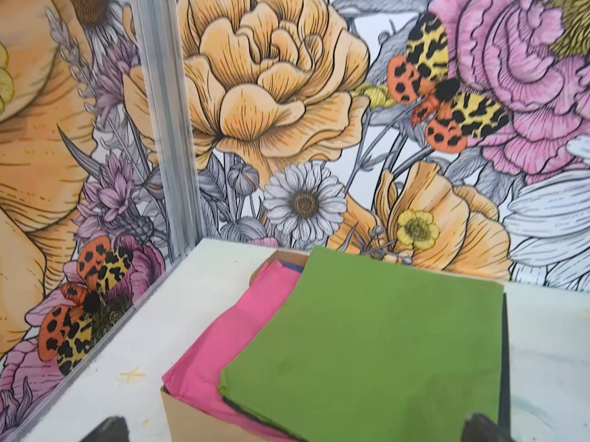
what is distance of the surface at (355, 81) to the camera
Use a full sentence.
Measured from the camera, the surface at (355, 81) is 0.441 meters away.

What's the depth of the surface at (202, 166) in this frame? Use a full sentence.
The surface at (202, 166) is at a depth of 0.542 meters.

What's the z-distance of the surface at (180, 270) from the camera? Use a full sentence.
In camera coordinates, the surface at (180, 270) has a depth of 0.472 meters.

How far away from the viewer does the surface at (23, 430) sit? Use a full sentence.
The surface at (23, 430) appears at a camera distance of 0.324 meters.

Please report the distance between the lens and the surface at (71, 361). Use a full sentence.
The z-distance from the camera to the surface at (71, 361) is 0.378 meters.

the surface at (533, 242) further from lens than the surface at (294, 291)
yes

